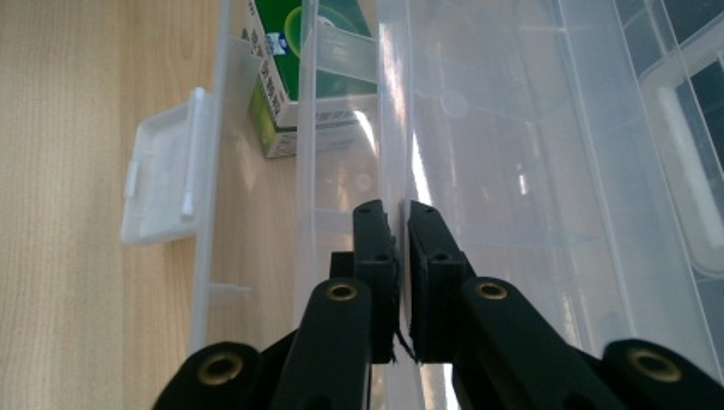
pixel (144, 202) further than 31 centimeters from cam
Nope.
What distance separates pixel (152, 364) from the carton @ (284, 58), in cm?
19.4 centimeters.
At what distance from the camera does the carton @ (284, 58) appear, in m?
0.222 meters.
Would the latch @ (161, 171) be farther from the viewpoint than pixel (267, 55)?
Nope.
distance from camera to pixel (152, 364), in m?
0.212 meters.
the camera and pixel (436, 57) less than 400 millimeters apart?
Yep.
